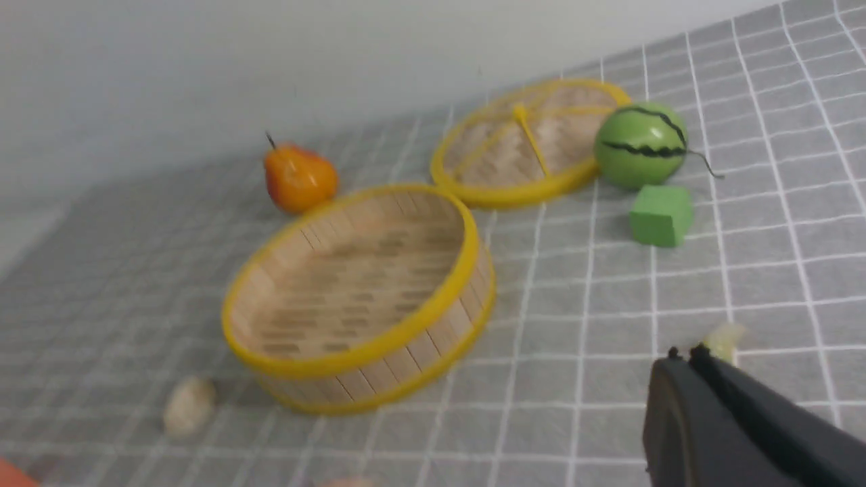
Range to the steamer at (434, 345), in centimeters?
44.8 cm
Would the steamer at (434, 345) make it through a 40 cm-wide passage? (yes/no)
yes
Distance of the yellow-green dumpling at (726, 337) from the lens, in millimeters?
403 mm
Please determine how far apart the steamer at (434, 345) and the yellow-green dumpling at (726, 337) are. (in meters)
0.197 m
